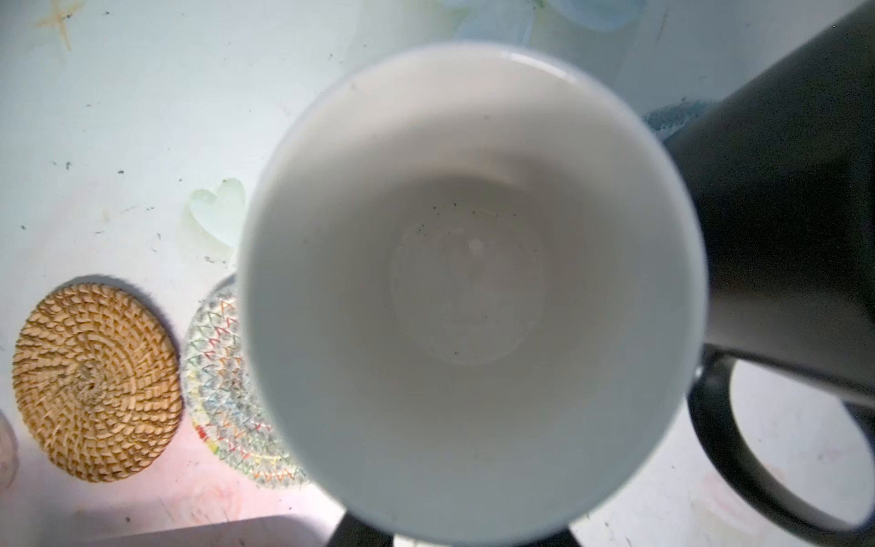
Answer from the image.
The straight-line distance between the gripper tips and the brown disc is 8.6 in.
The gripper's remaining advance to be level with the speckled cream mug is 2.7 in.
Seen from the wrist camera, the speckled cream mug is offset from the fingertips by 0.5 in right.
